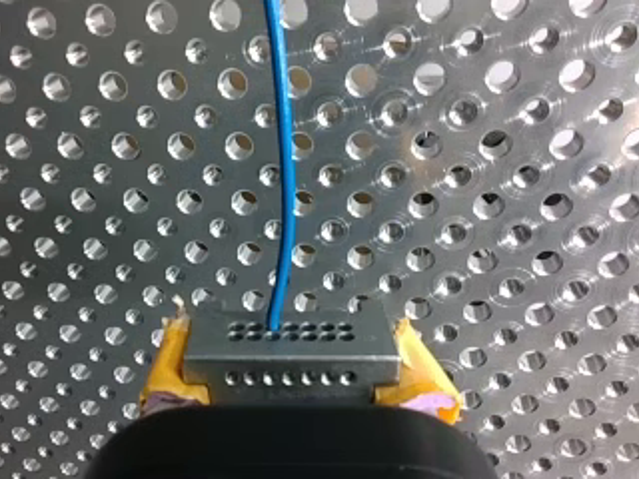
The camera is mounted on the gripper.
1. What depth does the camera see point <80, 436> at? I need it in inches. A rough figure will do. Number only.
11
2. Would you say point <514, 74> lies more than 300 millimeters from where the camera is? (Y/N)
N
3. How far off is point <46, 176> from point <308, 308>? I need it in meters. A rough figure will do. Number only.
0.11
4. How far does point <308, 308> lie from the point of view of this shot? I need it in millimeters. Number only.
227
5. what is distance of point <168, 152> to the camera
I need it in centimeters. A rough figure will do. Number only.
20
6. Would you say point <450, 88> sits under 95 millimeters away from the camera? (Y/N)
N
